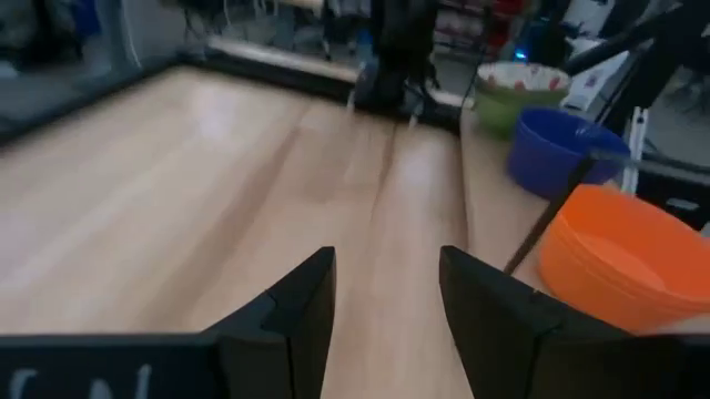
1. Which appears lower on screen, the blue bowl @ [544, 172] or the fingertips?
The fingertips are lower in the photo.
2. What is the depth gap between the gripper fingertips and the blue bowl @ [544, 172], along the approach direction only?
Roughly 10.5 inches ahead of the tips.
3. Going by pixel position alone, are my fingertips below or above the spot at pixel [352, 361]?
In the picture, the fingertips are above the spot at pixel [352, 361].
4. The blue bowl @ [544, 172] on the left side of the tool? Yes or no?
No.
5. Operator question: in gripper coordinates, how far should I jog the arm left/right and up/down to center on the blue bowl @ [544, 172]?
Move 7.2 inches right and 1.6 inches down.
